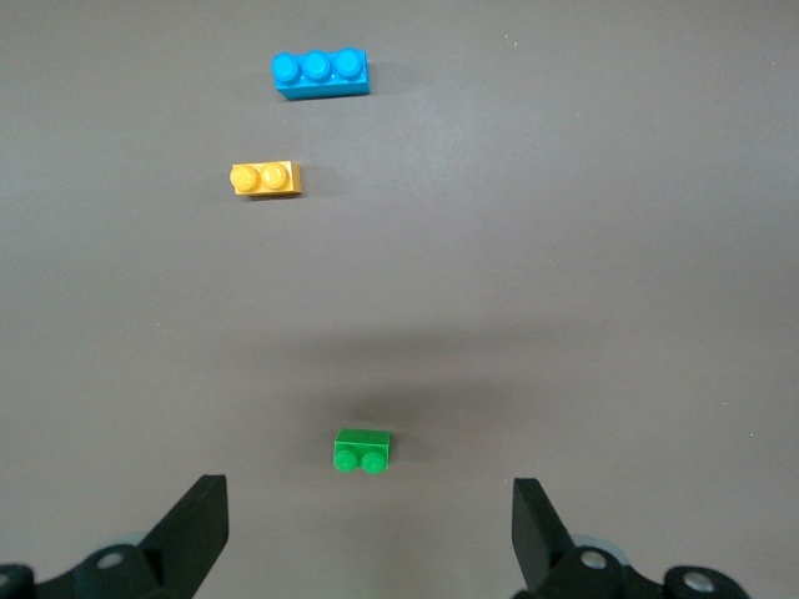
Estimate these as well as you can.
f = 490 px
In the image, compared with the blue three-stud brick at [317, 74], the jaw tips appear lower.
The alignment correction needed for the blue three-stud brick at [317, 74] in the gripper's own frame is 75 mm left and 263 mm up.
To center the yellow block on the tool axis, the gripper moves 142 mm left and 163 mm up.
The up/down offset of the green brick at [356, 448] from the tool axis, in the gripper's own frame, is 136 mm down.
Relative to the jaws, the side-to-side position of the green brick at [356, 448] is 44 mm left.
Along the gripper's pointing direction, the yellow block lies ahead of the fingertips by 349 mm.
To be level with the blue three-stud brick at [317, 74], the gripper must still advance 337 mm.
